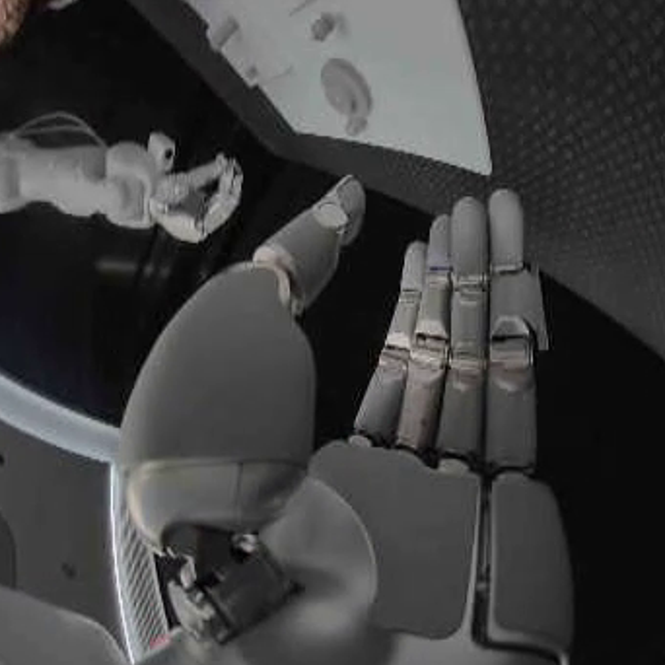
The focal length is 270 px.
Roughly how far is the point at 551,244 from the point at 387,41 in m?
0.204

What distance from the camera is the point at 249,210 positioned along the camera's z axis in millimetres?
1313

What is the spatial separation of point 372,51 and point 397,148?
0.378ft

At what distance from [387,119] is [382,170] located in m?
0.117

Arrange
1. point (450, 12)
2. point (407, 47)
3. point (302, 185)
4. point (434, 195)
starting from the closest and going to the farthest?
point (450, 12)
point (407, 47)
point (434, 195)
point (302, 185)

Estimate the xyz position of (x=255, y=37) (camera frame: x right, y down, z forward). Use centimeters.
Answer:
(-9.8, -28.5, 23.2)

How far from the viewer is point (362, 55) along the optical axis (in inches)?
6.83

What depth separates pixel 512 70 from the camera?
0.101 m

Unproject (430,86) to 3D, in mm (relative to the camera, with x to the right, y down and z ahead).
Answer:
(76, -149, 156)

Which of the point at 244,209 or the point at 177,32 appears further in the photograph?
the point at 244,209

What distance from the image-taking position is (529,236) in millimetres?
210

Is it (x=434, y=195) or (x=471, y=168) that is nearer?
(x=471, y=168)

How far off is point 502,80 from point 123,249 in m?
1.453

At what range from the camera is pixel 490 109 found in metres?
0.137

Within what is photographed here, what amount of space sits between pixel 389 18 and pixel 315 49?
0.112 meters

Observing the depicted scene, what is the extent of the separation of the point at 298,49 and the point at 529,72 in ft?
0.772

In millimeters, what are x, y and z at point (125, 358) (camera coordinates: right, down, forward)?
(-1229, 160, 1297)

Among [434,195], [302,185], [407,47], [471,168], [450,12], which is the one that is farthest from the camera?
[302,185]

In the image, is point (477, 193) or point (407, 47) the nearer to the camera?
point (407, 47)

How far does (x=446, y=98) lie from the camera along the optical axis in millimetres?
156

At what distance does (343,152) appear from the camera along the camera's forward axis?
398 mm

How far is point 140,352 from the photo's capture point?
1.341 meters

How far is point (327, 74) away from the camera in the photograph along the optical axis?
0.214 m
